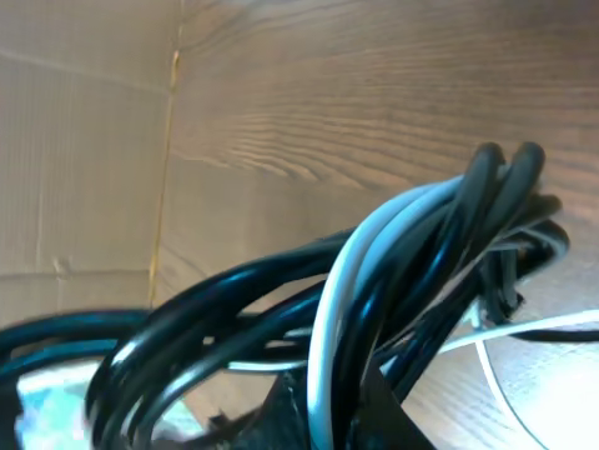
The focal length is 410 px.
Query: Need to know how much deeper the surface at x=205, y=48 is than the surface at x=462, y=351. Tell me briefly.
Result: Around 0.419 metres deeper.
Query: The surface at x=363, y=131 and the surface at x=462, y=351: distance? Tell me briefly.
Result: Just about 0.227 metres.
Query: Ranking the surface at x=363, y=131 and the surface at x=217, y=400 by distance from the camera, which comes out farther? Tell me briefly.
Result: The surface at x=217, y=400 is more distant.
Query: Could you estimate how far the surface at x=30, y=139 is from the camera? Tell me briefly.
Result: I'd say 0.731 metres.
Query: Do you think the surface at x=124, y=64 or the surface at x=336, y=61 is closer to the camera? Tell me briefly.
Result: It looks like the surface at x=336, y=61 is nearer.
